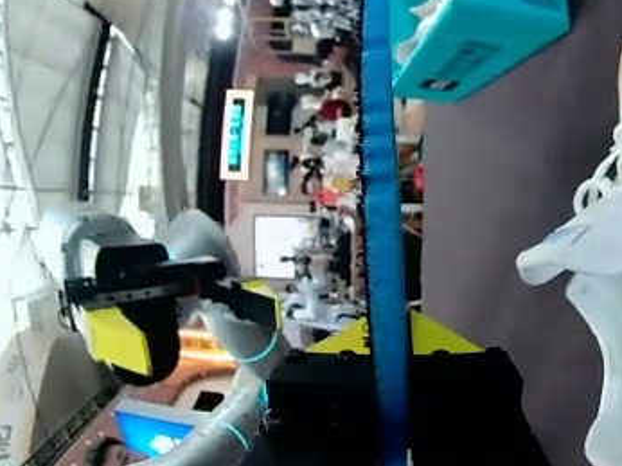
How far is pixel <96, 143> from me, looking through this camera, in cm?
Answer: Somewhere near 581.9 centimeters.
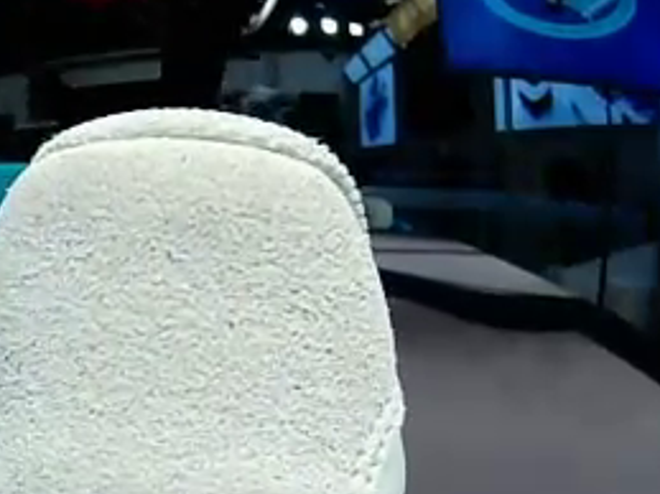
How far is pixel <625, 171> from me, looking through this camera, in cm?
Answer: Somewhere near 192.1 centimeters.
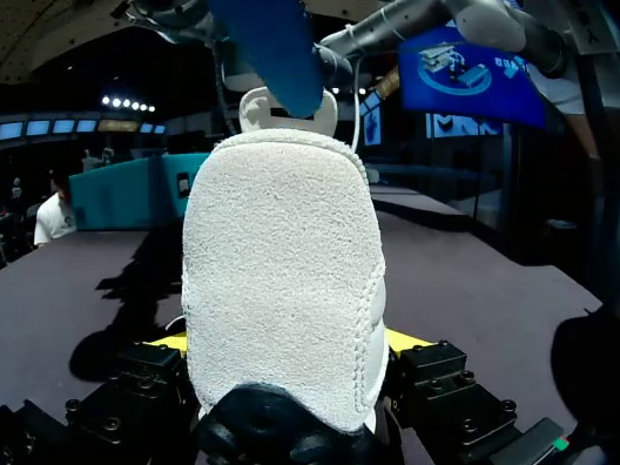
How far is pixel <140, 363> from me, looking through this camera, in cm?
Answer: Somewhere near 5.9 centimeters.
